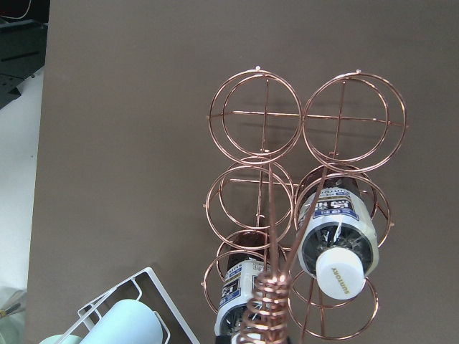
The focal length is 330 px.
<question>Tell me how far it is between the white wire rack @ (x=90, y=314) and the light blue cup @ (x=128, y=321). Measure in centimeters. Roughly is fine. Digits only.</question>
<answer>16</answer>
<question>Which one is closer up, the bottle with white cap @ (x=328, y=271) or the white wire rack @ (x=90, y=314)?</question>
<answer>bottle with white cap</answer>
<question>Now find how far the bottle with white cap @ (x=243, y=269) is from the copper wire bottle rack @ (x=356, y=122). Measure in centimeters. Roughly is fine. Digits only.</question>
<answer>23</answer>
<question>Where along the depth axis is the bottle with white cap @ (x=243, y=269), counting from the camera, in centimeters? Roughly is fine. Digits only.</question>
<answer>33</answer>
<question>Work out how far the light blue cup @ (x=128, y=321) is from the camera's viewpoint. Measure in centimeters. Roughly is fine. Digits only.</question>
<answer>36</answer>
